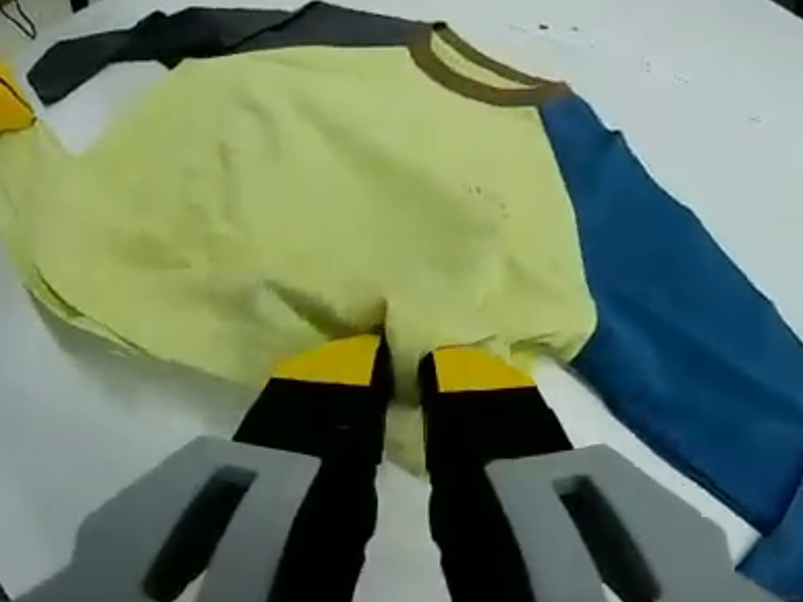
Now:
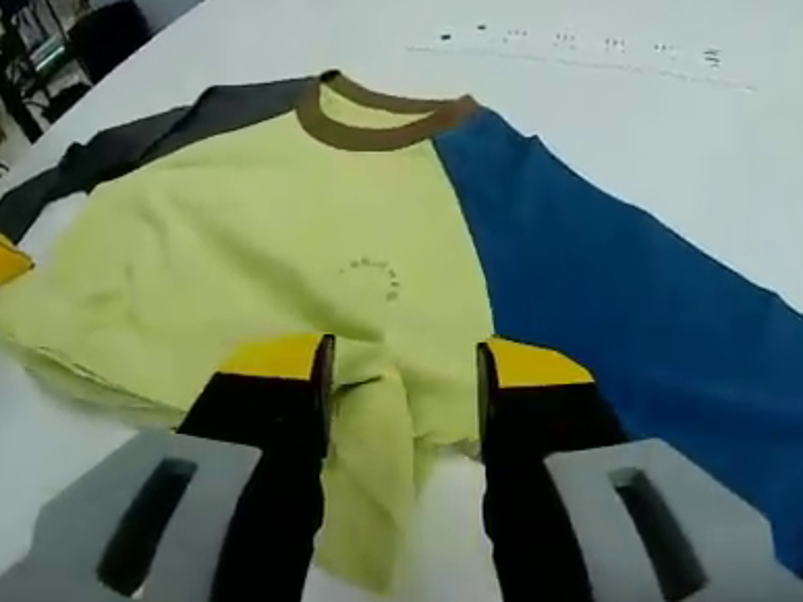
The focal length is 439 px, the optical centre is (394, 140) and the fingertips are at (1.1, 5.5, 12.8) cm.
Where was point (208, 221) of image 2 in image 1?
[318, 121]
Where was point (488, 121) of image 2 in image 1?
[581, 108]
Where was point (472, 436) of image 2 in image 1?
[571, 345]
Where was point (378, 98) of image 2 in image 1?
[485, 59]
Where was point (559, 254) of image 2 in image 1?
[632, 226]
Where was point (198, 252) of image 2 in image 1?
[308, 146]
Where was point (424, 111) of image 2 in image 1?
[527, 82]
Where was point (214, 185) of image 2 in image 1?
[325, 90]
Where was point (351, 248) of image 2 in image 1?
[463, 176]
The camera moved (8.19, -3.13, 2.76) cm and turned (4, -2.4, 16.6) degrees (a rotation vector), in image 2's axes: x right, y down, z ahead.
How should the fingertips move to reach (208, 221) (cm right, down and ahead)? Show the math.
Match in image 1: (318, 121)
Lens distortion: too large to triangulate
Depth by eye ≈ 25.8 cm
Right of the camera ≈ -11.8 cm
Down from the camera ≈ 5.1 cm
From the fingertips = (right, down, depth) − fingertips = (-11.8, 5.1, 25.8) − (1.1, 5.5, 12.8) = (-12.9, -0.4, 13.0) cm
Is that point where the fingertips would close? no
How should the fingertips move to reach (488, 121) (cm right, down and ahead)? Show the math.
Match in image 1: (581, 108)
Lens distortion: too large to triangulate
Depth by eye ≈ 27.3 cm
Right of the camera = (x − centre x) × depth / focal length = (488 − 394) × 27.3 / 439 = 5.8 cm
Down from the camera = (y − centre y) × depth / focal length = (121 − 140) × 27.3 / 439 = -1.2 cm
From the fingertips = (right, down, depth) − fingertips = (5.8, -1.2, 27.3) − (1.1, 5.5, 12.8) = (4.7, -6.7, 14.5) cm
Is that point where the fingertips would close? no
